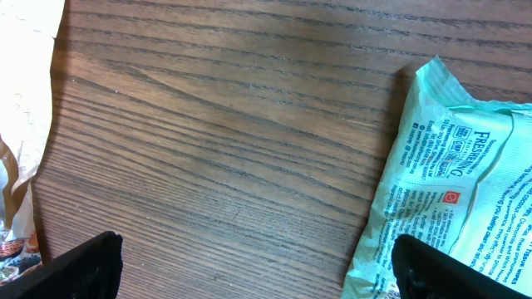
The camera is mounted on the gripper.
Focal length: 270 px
Query: How far do the fingertips need to slide left or right to match up with the teal wipes pack at pixel <453, 199>? Tell me briefly.
Result: 2.9 inches to the right.
Query: What is the projected distance from the fingertips to the teal wipes pack at pixel <453, 199> along the approach direction? Tell me briefly.
Result: I'd say 0.5 inches.
Query: wrist cam says up or down from the tool axis for the teal wipes pack at pixel <453, 199>? Tell me briefly.
Result: I'd say up.
